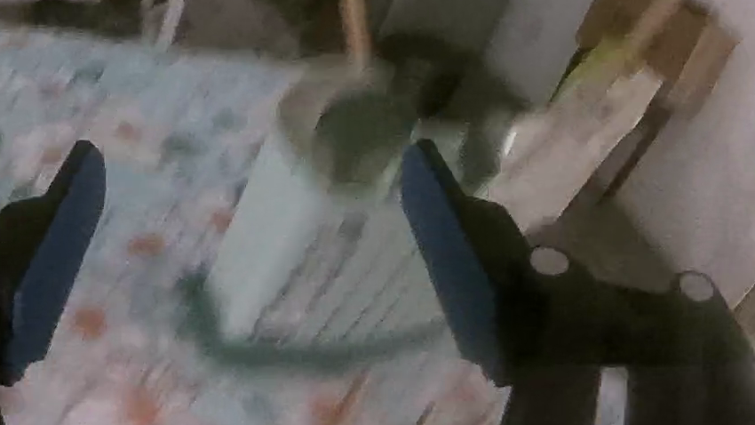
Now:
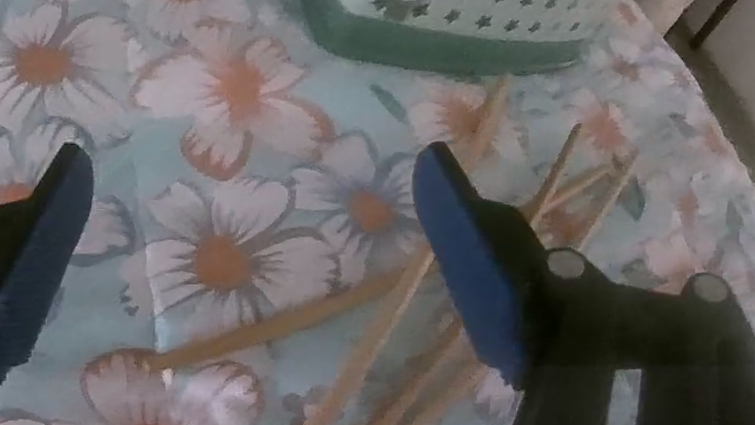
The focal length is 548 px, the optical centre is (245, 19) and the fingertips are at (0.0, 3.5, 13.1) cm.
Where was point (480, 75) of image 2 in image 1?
[346, 367]
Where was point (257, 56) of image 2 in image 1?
[156, 380]
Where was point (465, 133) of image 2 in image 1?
[326, 424]
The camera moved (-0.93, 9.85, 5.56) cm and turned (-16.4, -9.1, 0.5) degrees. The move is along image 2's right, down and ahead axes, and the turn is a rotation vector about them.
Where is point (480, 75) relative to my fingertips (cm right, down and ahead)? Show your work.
Same point in image 1: (346, 367)
Lens distortion: too large to triangulate
Estimated depth ~ 26.4 cm
Right of the camera ~ 12.2 cm
Down from the camera ~ 2.9 cm
Offset = (right, down, depth) - fingertips = (12.2, 2.9, 26.4) - (0.0, 3.5, 13.1) = (12.2, -0.6, 13.3) cm
Would closing now pinch that exact spot? no
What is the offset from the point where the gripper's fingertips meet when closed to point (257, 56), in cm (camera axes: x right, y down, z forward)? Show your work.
Same point in image 1: (156, 380)
Lens distortion: too large to triangulate
Estimated depth ~ 22.6 cm
Right of the camera = (x - centre x) * depth / focal length = (257 - 245) * 22.6 / 548 = 0.5 cm
Down from the camera = (y - centre y) * depth / focal length = (56 - 19) * 22.6 / 548 = 1.5 cm
Offset = (right, down, depth) - fingertips = (0.5, 1.5, 22.6) - (0.0, 3.5, 13.1) = (0.5, -2.0, 9.5) cm
Would closing now pinch that exact spot? no
